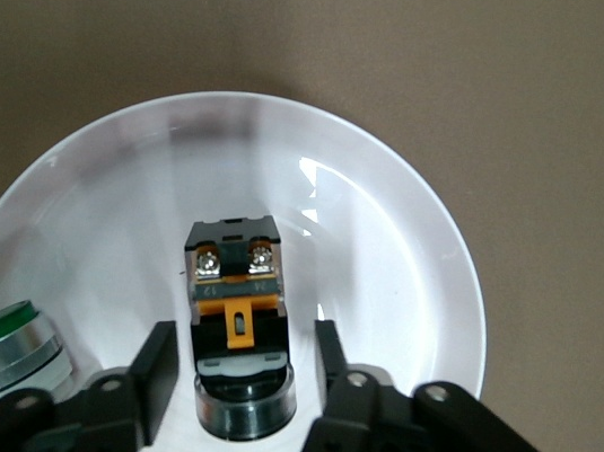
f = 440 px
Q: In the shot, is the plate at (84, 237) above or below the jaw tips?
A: above
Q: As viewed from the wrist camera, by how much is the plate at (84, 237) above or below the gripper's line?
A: 4.2 cm up
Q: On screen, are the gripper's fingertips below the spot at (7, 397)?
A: no
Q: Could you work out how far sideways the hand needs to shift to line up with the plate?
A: 5.6 cm left
